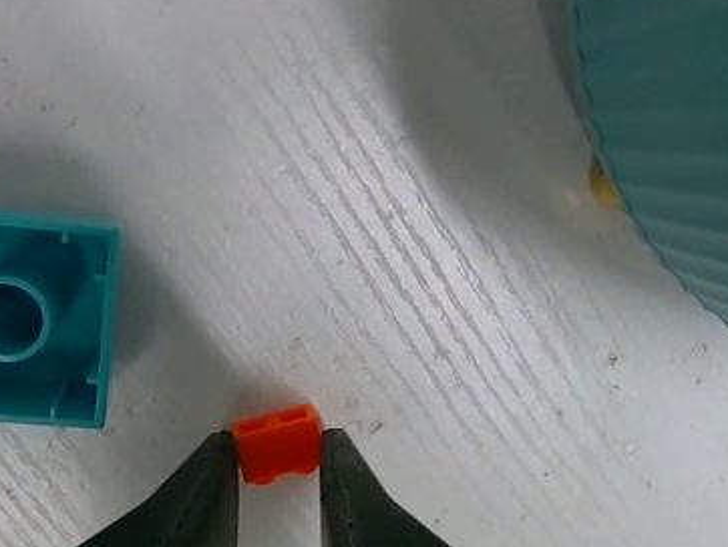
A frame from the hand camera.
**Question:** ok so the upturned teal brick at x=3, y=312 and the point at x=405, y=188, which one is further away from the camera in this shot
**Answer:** The point at x=405, y=188 is further.

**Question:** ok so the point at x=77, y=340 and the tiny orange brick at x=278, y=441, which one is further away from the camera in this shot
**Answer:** The tiny orange brick at x=278, y=441 is further.

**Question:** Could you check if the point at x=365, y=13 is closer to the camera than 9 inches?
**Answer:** Yep

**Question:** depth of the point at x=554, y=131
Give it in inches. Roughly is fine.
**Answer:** 6 inches or so.

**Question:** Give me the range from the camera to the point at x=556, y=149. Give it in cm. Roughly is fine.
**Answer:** Roughly 15 centimetres from the viewpoint.

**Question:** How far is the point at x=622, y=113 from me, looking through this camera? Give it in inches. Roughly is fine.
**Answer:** Approximately 5 inches.

